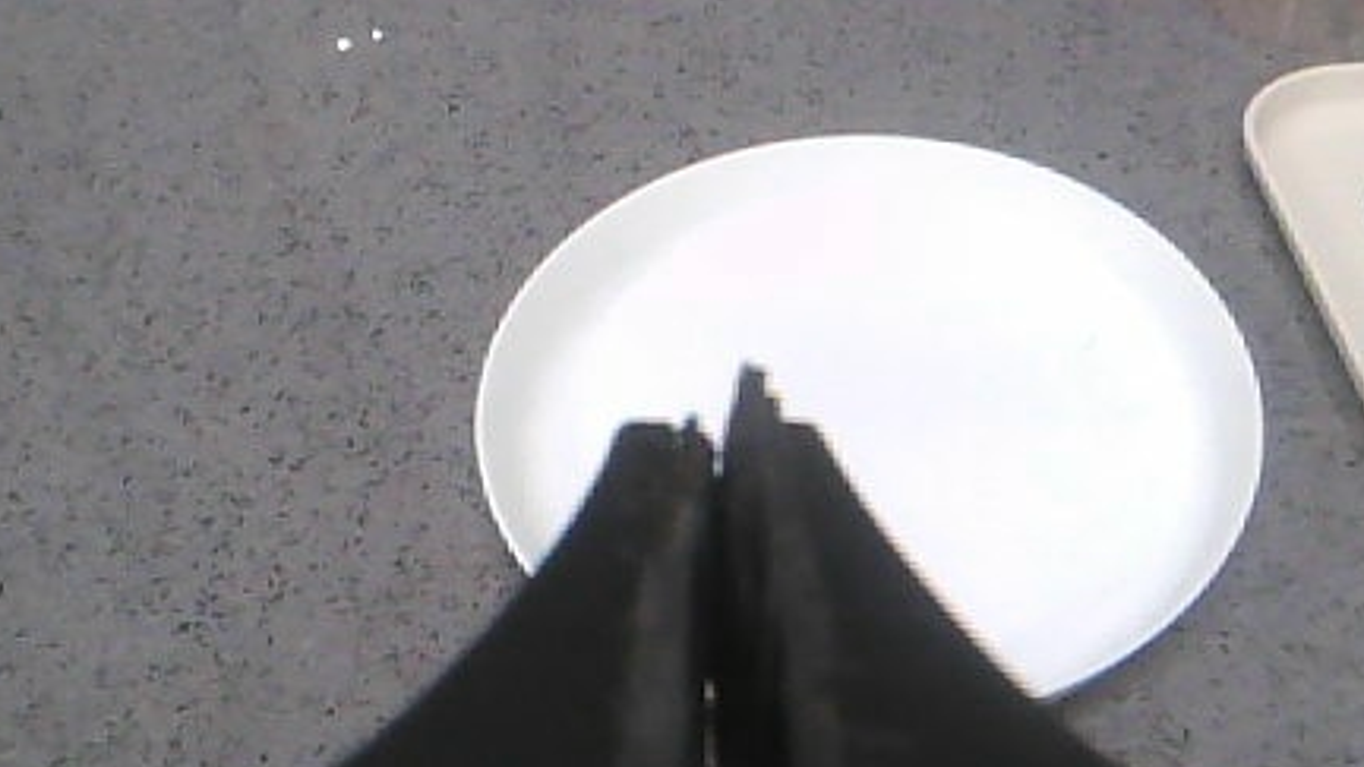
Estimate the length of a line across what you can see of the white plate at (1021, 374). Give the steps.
True span ≈ 18.6 cm
Edges: (515, 298), (1256, 483)
Span in the image = √((1256 − 515)² + (483 − 298)²) = 764 px
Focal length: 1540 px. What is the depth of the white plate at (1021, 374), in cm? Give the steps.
Depth = focal length × true span ÷ span in the image = 1540 × 18.6 ÷ 764 = 37.5 cm
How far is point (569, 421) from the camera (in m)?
0.388
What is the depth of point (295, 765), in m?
0.328
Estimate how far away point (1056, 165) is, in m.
0.461
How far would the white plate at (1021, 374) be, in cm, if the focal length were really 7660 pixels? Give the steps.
Depth = focal length × true span ÷ span in the image = 7660 × 18.6 ÷ 764 = 186.5 cm
